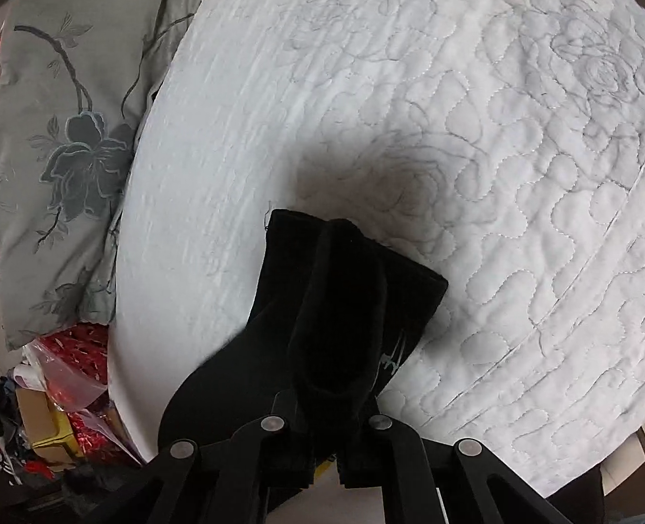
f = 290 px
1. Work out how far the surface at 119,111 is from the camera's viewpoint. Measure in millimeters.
about 268 millimeters
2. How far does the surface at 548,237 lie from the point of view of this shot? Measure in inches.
about 4 inches
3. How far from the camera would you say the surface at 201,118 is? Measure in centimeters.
about 21 centimeters
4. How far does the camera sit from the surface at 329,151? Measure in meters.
about 0.15 meters
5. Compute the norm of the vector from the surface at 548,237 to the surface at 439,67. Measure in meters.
about 0.09 meters
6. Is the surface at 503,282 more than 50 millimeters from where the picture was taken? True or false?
true
